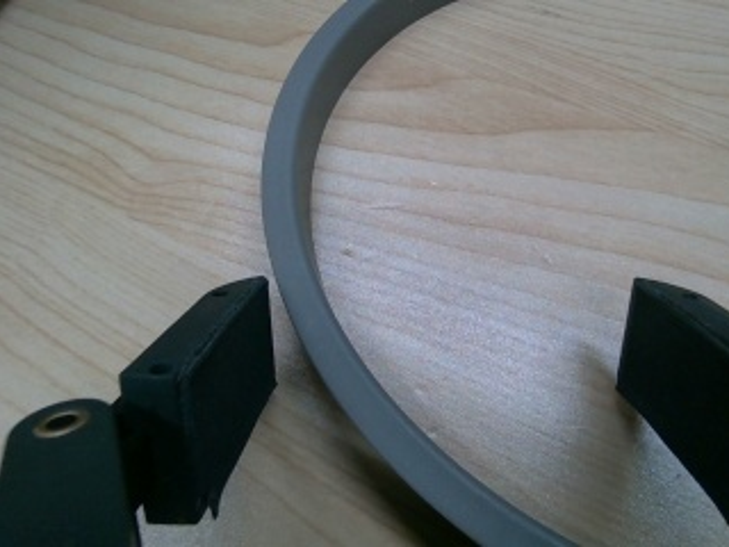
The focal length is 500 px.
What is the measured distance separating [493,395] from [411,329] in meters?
0.023

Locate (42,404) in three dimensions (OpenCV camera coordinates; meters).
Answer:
(-0.067, 0.027, 0.108)

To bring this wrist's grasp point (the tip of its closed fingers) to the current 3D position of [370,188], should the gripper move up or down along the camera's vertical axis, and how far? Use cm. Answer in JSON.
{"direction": "up", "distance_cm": 2.9}

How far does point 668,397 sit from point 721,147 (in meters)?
0.094

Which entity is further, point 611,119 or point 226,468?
point 611,119

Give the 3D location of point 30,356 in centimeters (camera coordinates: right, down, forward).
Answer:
(-7.3, 1.8, 11.4)

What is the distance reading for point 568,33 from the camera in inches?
6.16

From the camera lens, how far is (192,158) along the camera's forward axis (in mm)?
140

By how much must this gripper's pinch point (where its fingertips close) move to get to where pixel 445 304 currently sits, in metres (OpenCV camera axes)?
(0.001, 0.001, 0.001)

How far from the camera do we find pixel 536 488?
3.60 inches

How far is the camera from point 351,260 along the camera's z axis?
0.393ft

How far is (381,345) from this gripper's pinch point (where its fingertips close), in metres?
0.017

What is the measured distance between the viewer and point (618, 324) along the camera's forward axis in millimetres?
106

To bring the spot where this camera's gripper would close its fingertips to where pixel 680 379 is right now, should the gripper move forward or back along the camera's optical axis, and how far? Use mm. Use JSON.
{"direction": "back", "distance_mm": 41}

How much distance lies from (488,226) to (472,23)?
8.2cm

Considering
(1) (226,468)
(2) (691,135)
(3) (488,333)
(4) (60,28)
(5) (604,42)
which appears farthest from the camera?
(4) (60,28)

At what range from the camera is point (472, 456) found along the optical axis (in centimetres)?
9.5

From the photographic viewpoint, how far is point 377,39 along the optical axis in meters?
0.155

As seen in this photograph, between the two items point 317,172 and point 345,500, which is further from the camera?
point 317,172

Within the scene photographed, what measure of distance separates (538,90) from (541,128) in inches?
0.64

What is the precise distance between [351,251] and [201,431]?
0.209 feet

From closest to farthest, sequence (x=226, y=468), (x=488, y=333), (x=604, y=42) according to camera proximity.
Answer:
(x=226, y=468)
(x=488, y=333)
(x=604, y=42)

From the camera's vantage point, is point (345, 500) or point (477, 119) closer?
point (345, 500)

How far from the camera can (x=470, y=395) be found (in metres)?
0.101

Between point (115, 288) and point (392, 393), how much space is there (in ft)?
0.231

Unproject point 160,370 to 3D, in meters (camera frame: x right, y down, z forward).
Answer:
(-0.025, 0.012, 0.064)

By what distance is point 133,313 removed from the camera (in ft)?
0.385
